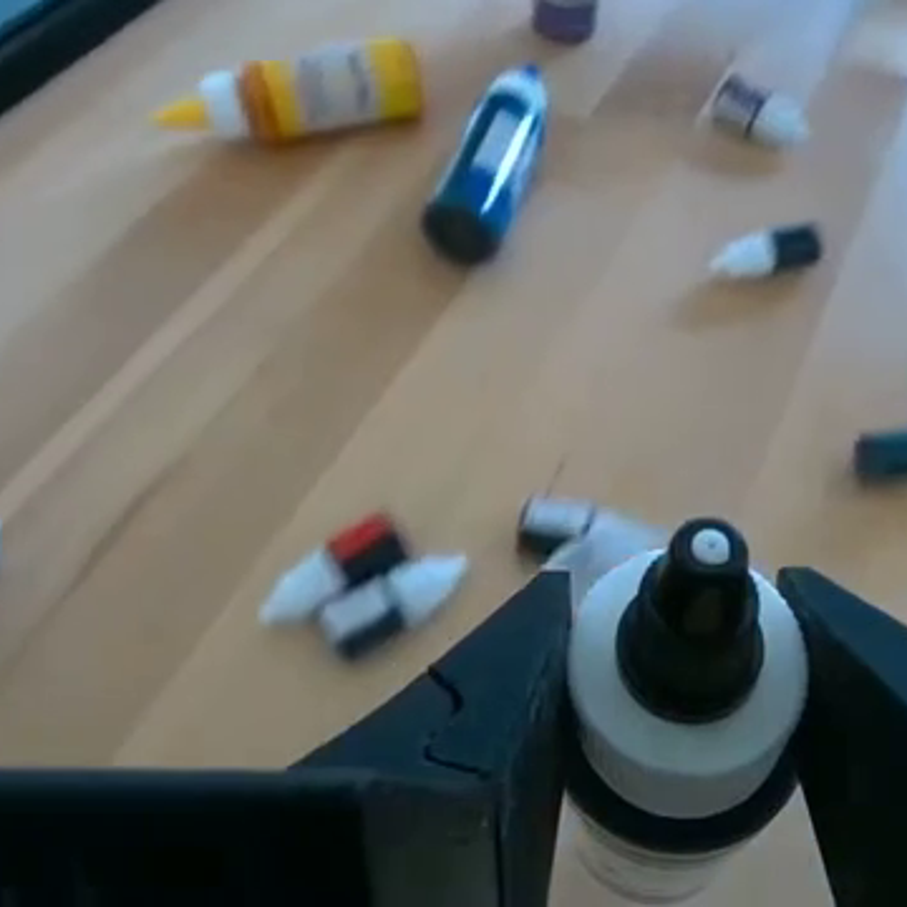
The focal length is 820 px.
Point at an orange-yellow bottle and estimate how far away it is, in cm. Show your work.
Position in the image: (273, 102)
Edge pixels: (155, 122), (419, 72)
Apparent span = sqrt((419 - 155)^2 + (122 - 72)^2) = 269 px
Actual span: about 12.0 cm
Depth = focal length * actual span / apparent span = 820 * 12.0 / 269 = 36.6 cm
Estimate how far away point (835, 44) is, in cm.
45.8
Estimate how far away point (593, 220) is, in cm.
37.1
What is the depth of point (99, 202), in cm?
35.7
